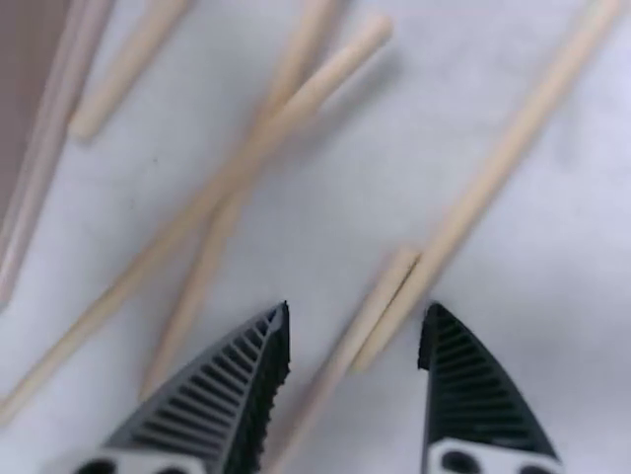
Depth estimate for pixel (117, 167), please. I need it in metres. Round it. 0.13 metres.
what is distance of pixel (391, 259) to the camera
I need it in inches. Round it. 5 inches.
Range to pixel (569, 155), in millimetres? 116 millimetres.
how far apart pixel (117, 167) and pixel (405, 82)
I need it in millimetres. 84 millimetres.
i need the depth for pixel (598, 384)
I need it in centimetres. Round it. 13 centimetres.
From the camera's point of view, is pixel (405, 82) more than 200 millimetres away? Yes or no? No.
